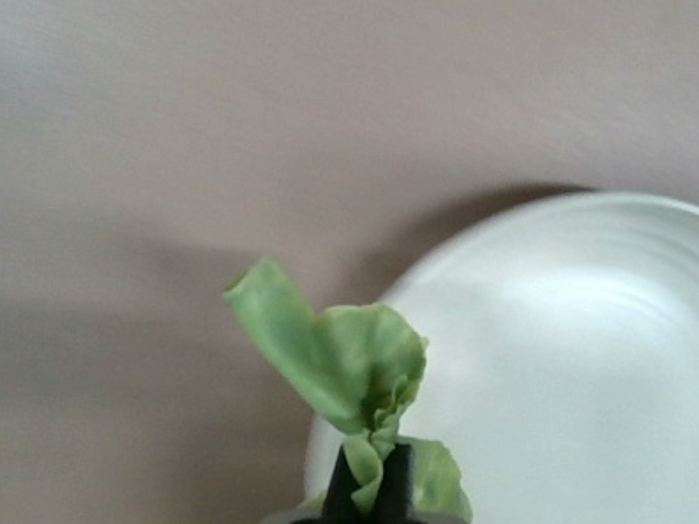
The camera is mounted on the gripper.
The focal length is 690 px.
**Question:** Is the beige plate at 680,396 further away from the camera than the lettuce at 345,371? (Y/N)
**Answer:** Y.

**Question:** Depth reading at the point at 69,351?
**Answer:** Roughly 240 millimetres.

**Question:** From the point at 560,380, how far is the lettuce at 345,371?
**Answer:** Roughly 111 millimetres.

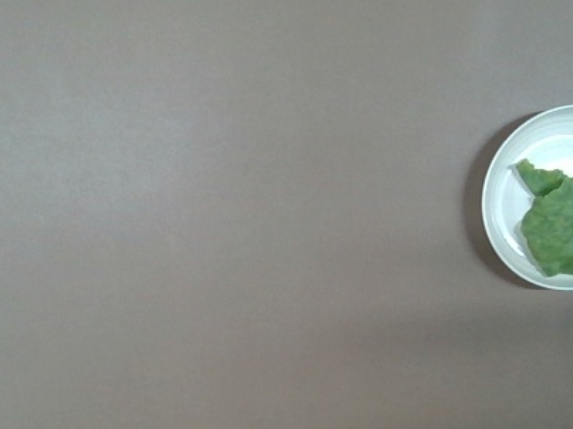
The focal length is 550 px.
**Question:** Depth reading at the lettuce at 565,222?
**Answer:** Roughly 597 millimetres.

**Question:** From the point at 388,323, how far is the lettuce at 565,222?
**Answer:** Roughly 217 millimetres.

